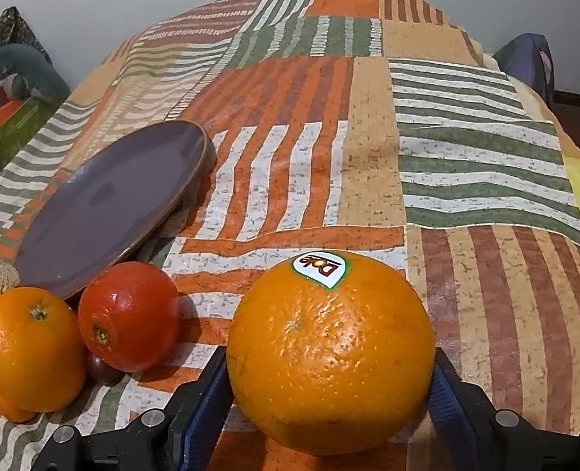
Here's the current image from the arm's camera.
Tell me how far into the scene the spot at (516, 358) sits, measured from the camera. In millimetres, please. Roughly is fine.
95 mm
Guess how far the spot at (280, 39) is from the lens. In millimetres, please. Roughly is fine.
392 mm
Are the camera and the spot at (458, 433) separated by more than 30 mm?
yep
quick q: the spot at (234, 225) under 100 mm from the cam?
nope
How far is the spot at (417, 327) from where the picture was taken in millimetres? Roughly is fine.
82 mm
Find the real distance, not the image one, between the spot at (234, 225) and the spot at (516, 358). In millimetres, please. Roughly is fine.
153 mm
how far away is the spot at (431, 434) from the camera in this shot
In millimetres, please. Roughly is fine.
90 mm
